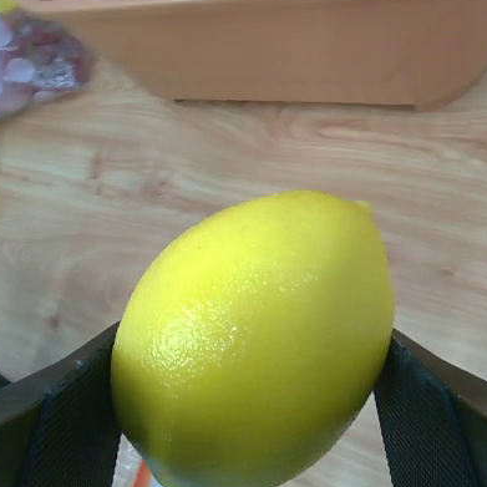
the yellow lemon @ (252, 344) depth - 0.10 meters.
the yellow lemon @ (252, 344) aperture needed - 0.07 meters.
